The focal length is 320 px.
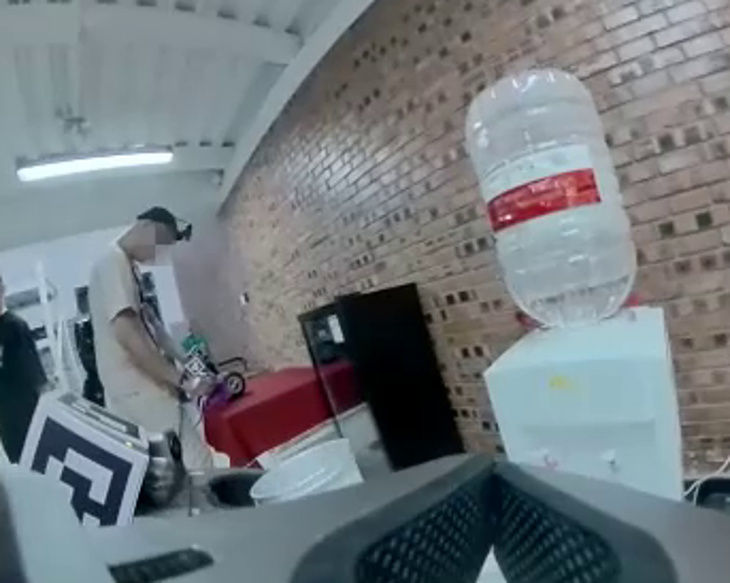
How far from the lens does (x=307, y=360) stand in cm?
256.8

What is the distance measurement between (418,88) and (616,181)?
1.068 m

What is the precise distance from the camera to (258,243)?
289.5 cm

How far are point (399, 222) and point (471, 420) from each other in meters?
0.957

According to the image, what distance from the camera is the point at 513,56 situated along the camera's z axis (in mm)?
857

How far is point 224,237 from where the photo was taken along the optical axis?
12.412ft

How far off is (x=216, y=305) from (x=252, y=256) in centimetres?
202.8

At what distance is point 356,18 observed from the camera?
56.94 inches

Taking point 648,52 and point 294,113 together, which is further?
point 294,113

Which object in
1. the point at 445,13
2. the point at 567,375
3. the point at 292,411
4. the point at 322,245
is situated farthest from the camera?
the point at 322,245

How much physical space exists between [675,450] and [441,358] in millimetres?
1132

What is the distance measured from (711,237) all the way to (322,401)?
5.245 ft

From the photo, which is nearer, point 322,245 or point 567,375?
point 567,375

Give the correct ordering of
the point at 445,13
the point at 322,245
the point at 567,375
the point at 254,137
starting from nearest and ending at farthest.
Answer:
1. the point at 567,375
2. the point at 445,13
3. the point at 322,245
4. the point at 254,137

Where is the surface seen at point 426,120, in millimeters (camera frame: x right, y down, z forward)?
(209, -689, 1202)

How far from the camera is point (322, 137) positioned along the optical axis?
1.813 metres

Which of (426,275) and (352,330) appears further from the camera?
(426,275)

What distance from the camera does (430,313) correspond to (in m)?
1.395

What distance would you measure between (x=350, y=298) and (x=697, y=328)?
1139 millimetres

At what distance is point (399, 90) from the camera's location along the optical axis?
1289mm

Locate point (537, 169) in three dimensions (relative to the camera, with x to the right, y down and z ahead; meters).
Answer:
(0.236, -0.184, 0.401)

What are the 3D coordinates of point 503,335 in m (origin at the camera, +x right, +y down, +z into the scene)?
(0.505, 0.165, 1.109)

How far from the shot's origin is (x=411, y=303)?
1.367 m
